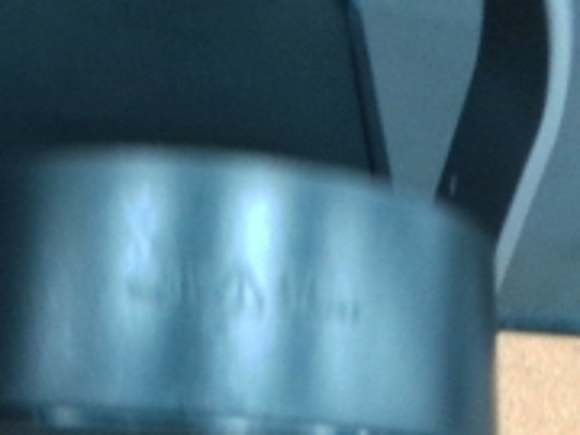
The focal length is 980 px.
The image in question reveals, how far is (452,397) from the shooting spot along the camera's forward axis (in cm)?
14.0

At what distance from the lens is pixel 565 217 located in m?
0.612

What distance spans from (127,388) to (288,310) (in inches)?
0.89

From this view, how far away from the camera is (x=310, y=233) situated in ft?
0.421

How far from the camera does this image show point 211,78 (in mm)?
271

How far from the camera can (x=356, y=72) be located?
0.287m

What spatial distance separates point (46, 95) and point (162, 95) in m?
0.031

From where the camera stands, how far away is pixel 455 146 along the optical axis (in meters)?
0.205

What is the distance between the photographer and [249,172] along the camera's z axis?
4.98 inches

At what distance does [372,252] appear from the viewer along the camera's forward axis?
0.133 m

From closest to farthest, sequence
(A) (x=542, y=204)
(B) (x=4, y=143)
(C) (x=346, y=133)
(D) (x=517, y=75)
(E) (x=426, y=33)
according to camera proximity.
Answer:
(D) (x=517, y=75) → (B) (x=4, y=143) → (C) (x=346, y=133) → (E) (x=426, y=33) → (A) (x=542, y=204)

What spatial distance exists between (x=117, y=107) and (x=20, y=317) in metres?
0.137

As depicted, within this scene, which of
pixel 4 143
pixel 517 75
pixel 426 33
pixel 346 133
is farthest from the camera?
pixel 426 33

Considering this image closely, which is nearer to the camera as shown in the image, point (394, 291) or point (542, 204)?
point (394, 291)

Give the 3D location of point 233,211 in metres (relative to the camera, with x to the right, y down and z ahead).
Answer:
(-0.007, -0.001, 0.125)

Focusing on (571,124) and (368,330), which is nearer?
(368,330)

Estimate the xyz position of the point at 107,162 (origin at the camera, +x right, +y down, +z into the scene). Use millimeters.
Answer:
(-23, -7, 125)

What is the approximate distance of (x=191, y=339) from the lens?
0.122 m

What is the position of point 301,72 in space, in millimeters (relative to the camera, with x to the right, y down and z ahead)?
(3, -41, 281)

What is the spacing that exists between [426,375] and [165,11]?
0.179 m

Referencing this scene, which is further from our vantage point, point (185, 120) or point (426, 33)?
point (426, 33)

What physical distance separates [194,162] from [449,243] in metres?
0.041

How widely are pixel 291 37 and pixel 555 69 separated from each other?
13.4cm
